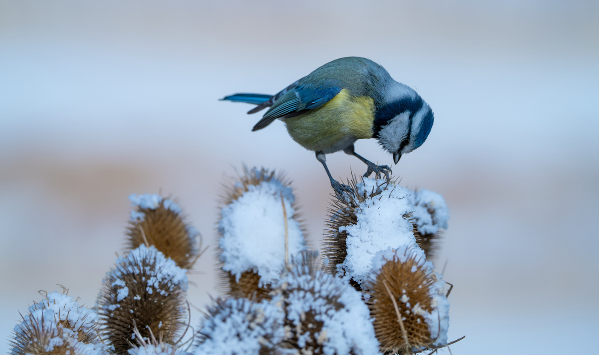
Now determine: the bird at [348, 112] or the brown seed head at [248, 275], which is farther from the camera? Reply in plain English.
Of the bird at [348, 112] and the brown seed head at [248, 275], the one farther from the camera is the bird.

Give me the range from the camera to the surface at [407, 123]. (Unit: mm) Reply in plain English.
The surface at [407, 123] sits 264mm from the camera.

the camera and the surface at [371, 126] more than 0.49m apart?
no

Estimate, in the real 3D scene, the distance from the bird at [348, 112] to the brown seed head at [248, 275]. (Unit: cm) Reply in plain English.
From the bird at [348, 112] to the brown seed head at [248, 275] it is 11.9cm.

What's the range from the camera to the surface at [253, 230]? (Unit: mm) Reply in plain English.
The surface at [253, 230] is at a depth of 208mm.

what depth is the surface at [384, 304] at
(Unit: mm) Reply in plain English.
The surface at [384, 304] has a depth from the camera of 183mm.

